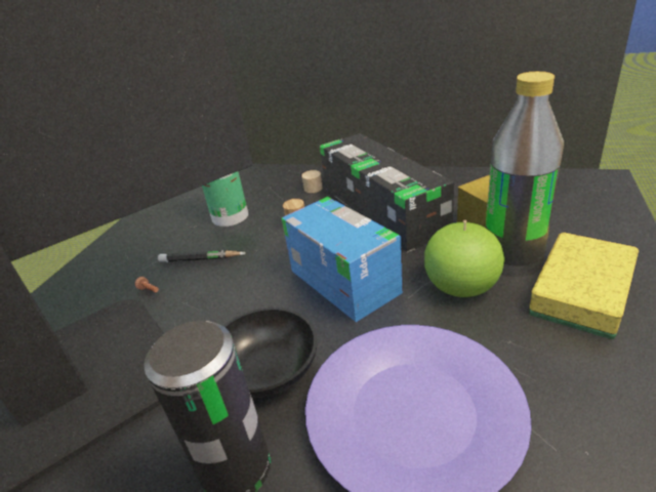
camera to the bowl near (273, 349) distance pls
[1] 45.0 centimeters
[2] 21.8 centimeters
-> 1
Of the box near (388, 189) and the sponge near (584, 284), is the latter farther from the camera?
[1] Yes
[2] No
-> 2
Can you tell me whether the point at (522, 400) or the pencil near (197, 255) is closer to the camera?
[1] the point at (522, 400)
[2] the pencil near (197, 255)
-> 1
If I'm looking through this camera, how far away is the point at (557, 213)?
[1] 59.3 centimeters
[2] 24.0 centimeters
[3] 37.7 centimeters
[4] 93.1 centimeters
-> 1
